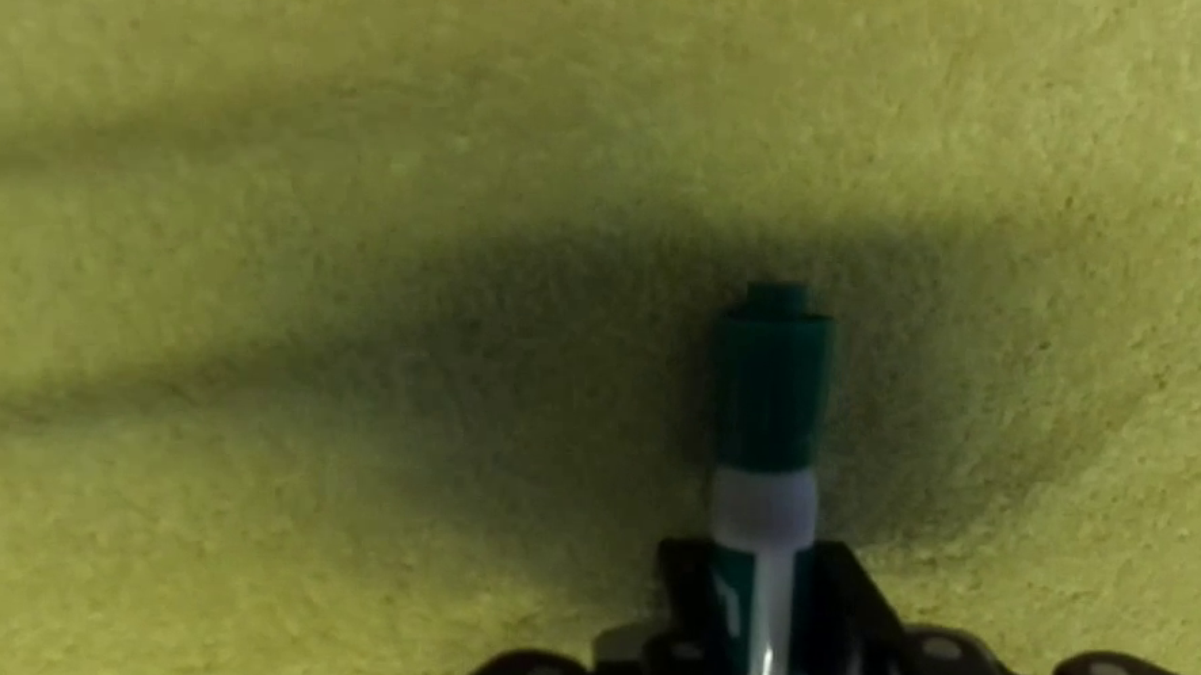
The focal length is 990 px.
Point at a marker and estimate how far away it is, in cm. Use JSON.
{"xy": [774, 338], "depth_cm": 14.8}
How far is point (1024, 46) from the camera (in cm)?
15.5
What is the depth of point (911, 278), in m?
0.163
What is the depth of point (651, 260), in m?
0.154
